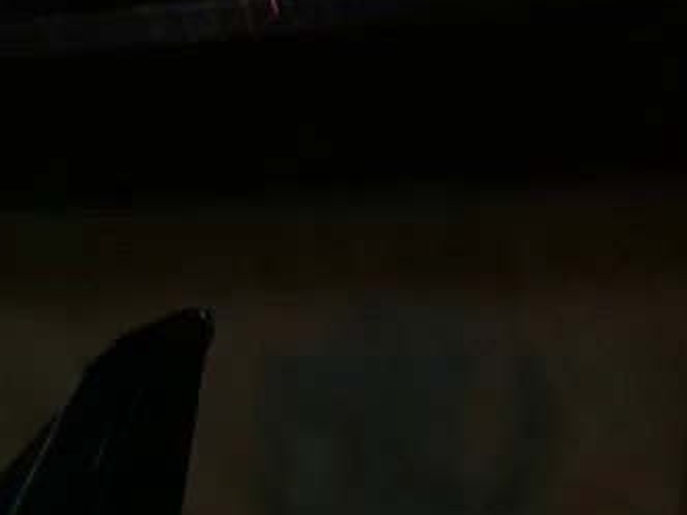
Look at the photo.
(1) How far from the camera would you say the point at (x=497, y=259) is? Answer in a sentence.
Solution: The point at (x=497, y=259) sits about 9.5 inches away.
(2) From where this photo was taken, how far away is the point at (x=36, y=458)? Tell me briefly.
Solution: Maybe 3.1 inches.
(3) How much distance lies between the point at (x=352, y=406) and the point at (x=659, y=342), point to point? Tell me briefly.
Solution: Just about 4.2 inches.
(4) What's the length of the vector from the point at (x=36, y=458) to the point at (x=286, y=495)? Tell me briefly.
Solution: Looks like 10.9 inches.
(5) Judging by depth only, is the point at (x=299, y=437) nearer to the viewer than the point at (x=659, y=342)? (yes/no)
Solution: no
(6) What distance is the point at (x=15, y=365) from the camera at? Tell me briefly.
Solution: Maybe 12.4 inches.
